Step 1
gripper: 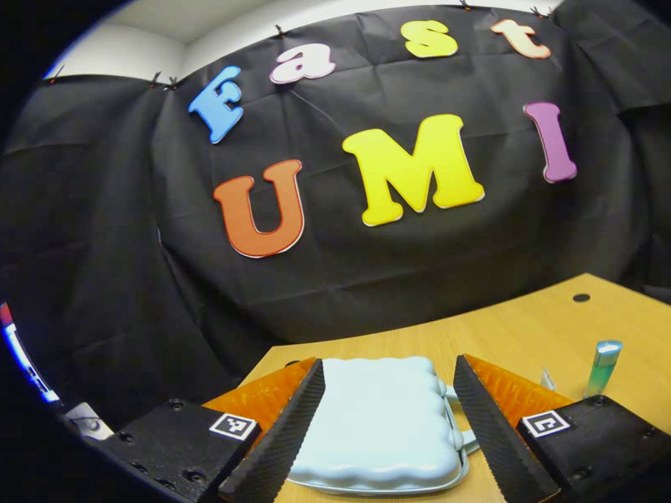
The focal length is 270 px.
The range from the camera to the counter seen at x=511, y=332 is 49 centimeters.
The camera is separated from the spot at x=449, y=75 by 61 centimeters.
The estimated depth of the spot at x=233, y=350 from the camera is 87 centimeters.
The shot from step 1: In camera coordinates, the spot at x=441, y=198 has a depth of 65 centimeters.
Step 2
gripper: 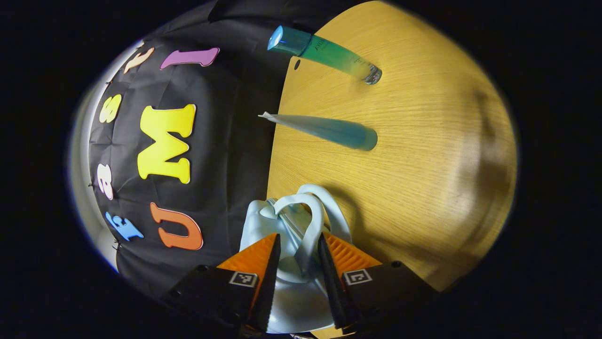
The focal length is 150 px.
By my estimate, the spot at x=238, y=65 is 44 centimeters from the camera.
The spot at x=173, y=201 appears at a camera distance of 47 centimeters.
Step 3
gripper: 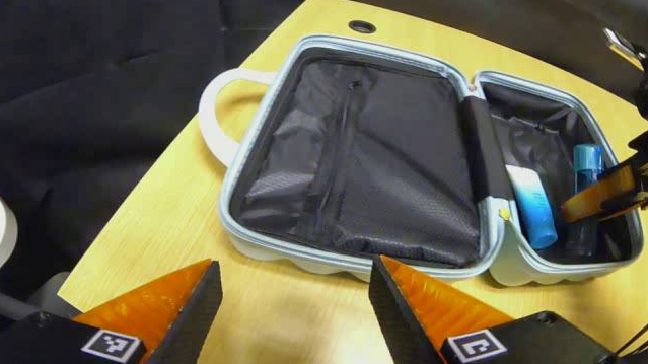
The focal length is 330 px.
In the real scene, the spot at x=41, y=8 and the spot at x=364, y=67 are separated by 65 centimeters, point to point.
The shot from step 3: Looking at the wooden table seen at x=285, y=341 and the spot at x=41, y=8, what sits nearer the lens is the wooden table seen at x=285, y=341.
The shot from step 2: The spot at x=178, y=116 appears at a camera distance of 41 centimeters.
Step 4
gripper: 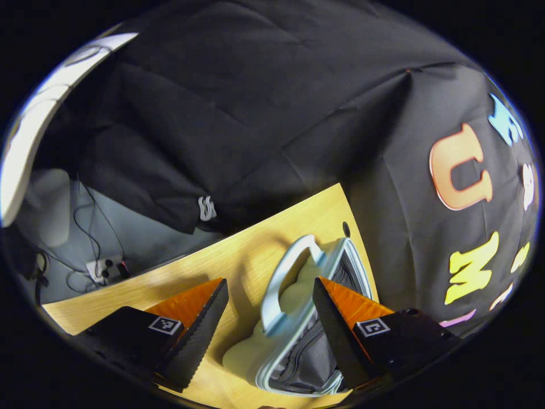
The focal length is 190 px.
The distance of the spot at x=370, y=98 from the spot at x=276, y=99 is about 32 centimeters.
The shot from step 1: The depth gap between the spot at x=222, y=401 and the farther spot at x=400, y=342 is 54 centimeters.
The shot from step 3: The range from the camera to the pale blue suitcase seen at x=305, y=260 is 22 centimeters.
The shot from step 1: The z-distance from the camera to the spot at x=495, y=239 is 63 centimeters.
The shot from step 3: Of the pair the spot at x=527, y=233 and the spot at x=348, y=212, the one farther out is the spot at x=527, y=233.
